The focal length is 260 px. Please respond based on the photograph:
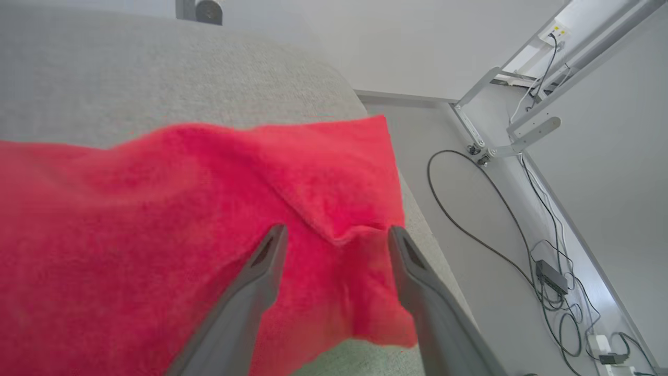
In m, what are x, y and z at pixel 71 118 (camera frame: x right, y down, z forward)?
(-0.159, -0.040, 0.149)

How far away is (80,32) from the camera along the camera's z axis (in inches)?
7.58

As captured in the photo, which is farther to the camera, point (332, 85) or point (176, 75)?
point (332, 85)

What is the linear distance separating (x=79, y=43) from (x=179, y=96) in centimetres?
8.8

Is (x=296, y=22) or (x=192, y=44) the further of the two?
(x=296, y=22)

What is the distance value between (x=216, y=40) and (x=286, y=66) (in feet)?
0.237

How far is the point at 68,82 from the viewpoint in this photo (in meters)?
0.161

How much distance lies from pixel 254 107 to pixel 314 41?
434 mm

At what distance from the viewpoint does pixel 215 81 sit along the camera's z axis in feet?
0.719

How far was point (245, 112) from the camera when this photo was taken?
21.1 centimetres

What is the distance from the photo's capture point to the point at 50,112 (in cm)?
14.5

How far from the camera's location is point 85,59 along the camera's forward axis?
0.178m

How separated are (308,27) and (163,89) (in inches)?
17.48

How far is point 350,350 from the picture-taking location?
14.7cm

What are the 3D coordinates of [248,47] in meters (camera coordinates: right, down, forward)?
(-0.091, -0.147, 0.274)

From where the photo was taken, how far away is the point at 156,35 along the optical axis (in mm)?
226

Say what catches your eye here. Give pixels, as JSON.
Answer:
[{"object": "black cable", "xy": [474, 234]}, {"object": "pale floor", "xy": [480, 183]}, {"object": "power brick", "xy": [551, 277]}, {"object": "garment", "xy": [156, 235]}]
